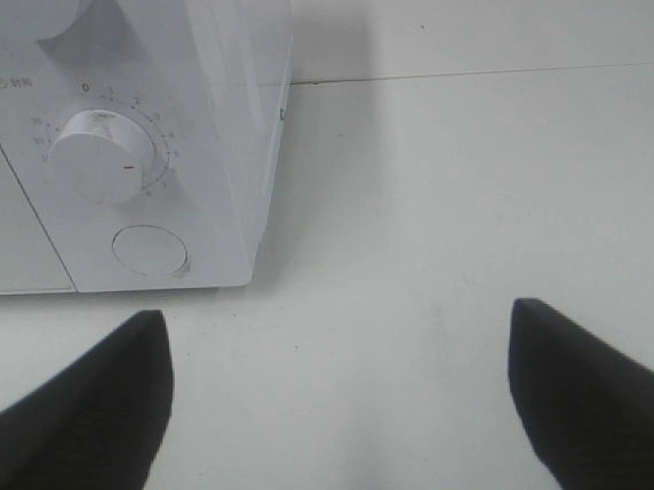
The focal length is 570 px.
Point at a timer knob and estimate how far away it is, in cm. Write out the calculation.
Position in the image: (103, 160)
Edges: (85, 195), (126, 116)
Span in pixels = √((126 - 85)² + (195 - 116)²) = 89 px
Real span ≈ 3.8 cm
Depth = focal length × real span / span in pixels = 570 × 3.8 / 89 = 24.3 cm
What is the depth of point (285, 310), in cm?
30.7
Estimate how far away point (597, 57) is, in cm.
54.8
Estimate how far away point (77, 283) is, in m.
0.30
